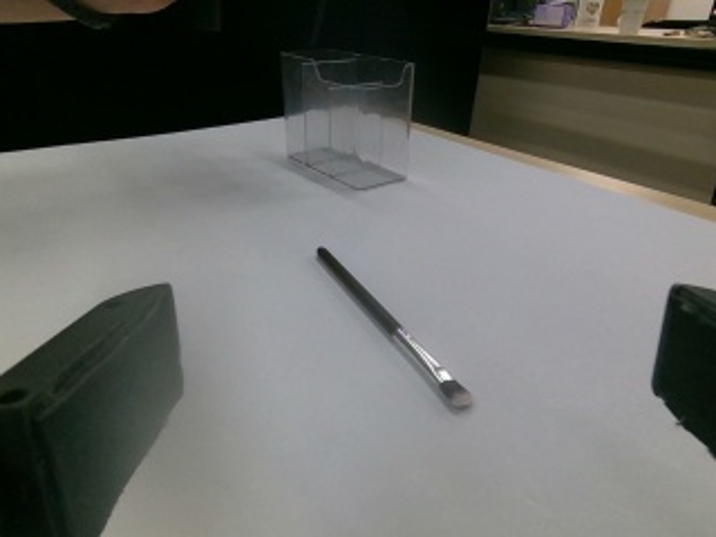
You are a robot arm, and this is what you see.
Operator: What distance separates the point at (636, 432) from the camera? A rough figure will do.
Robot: 19 cm
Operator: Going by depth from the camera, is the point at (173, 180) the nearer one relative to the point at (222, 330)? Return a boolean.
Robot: False
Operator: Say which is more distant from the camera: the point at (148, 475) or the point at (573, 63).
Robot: The point at (573, 63)
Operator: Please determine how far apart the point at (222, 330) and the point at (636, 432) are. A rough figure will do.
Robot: 19 cm
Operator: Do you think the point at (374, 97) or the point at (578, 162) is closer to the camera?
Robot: The point at (374, 97)
